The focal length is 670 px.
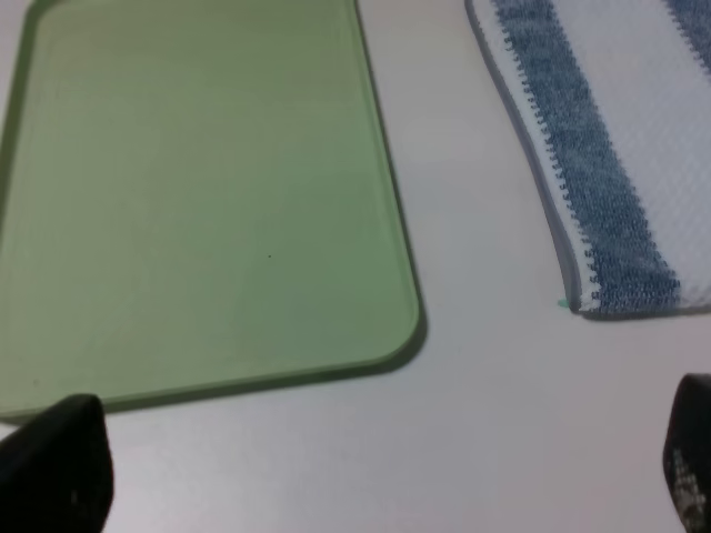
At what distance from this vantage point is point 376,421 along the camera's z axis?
0.35 m

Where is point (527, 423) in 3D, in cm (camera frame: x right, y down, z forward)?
(8.8, 8.1, 34.7)

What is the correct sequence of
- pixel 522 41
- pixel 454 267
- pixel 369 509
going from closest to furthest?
pixel 369 509
pixel 454 267
pixel 522 41

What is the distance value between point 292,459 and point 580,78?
1.056ft

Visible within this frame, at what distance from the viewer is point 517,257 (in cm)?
40.1

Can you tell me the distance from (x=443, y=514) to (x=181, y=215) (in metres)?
0.23

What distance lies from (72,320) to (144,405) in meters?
0.07

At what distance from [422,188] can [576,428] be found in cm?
17.2

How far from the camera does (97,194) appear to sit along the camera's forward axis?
0.43m

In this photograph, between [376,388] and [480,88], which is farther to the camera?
[480,88]

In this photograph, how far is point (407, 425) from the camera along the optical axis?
13.67 inches

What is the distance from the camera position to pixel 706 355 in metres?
0.36

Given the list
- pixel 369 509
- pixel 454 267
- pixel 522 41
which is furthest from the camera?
pixel 522 41

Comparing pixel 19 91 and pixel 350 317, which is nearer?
pixel 350 317

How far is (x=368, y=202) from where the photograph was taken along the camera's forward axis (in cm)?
42.5

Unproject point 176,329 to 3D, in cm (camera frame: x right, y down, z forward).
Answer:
(-9.9, 3.6, 37.8)

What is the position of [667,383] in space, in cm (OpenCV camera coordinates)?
(16.4, 6.2, 35.7)

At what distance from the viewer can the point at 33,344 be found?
37.4cm

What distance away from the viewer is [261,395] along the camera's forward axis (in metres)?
0.36

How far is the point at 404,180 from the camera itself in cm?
43.6

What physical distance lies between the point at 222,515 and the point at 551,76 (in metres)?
0.35

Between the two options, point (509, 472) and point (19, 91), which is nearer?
point (509, 472)

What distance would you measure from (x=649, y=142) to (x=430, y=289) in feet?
0.60
